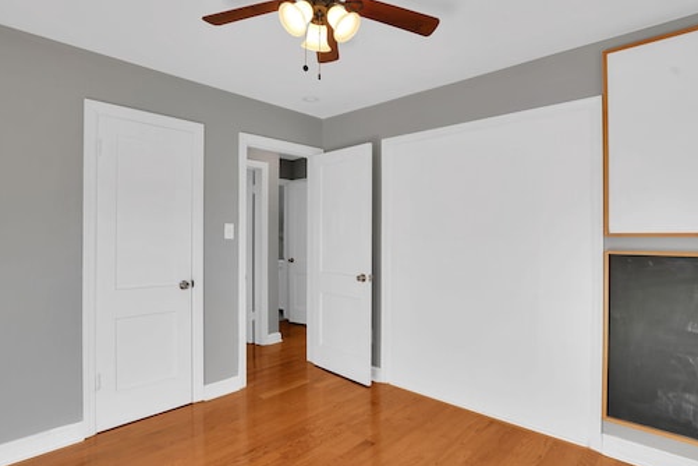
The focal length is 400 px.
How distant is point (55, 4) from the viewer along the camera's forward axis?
2300 millimetres

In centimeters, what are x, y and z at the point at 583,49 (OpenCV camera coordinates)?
(150, -117, 251)

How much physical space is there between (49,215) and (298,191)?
12.0ft

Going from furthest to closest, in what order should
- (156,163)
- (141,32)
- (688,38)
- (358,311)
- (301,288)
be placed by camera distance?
(301,288) > (358,311) > (156,163) > (141,32) > (688,38)

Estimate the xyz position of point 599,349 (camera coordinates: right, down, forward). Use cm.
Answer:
(157, 73, 240)

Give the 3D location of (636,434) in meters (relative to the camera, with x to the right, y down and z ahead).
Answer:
(1.70, 1.19, 2.25)

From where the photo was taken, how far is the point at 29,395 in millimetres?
2564

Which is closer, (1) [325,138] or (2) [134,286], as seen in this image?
(2) [134,286]

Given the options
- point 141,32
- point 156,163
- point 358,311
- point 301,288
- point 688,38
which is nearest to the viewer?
point 688,38

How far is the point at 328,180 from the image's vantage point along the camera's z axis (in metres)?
4.04

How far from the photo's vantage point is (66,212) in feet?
8.95

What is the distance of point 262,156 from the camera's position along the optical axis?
499 centimetres

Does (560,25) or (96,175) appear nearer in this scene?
(560,25)

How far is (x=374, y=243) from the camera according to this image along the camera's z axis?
3751 millimetres

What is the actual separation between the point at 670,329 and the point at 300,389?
2.74 metres

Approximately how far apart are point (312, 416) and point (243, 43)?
8.60 ft

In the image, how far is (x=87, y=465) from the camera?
244 cm

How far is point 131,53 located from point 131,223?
45.4 inches

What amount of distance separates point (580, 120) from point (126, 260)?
3218mm

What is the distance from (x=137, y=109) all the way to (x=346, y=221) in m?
1.86

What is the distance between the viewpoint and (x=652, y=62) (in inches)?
86.9

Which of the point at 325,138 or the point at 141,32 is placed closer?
the point at 141,32

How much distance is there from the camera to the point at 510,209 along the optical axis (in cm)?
284
